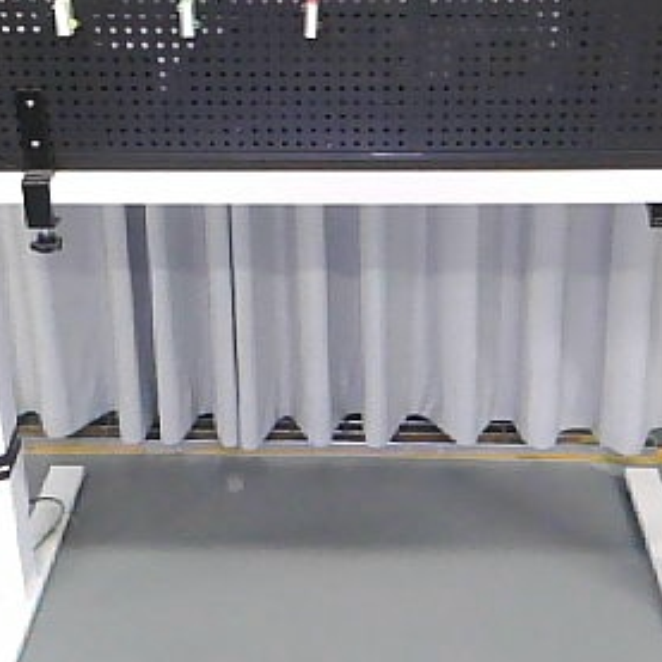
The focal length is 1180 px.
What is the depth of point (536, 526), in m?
2.07
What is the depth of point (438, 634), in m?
1.84
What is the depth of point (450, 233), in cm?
205.0
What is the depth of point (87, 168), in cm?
126.6
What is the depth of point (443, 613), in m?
1.90
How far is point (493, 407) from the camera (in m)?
2.23
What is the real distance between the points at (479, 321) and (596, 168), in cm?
88.8
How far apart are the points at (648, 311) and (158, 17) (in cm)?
117.2
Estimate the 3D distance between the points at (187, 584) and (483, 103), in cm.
104.9
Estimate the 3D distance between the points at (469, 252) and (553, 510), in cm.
48.9
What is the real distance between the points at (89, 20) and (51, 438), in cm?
125.7
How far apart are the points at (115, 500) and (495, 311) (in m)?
0.78
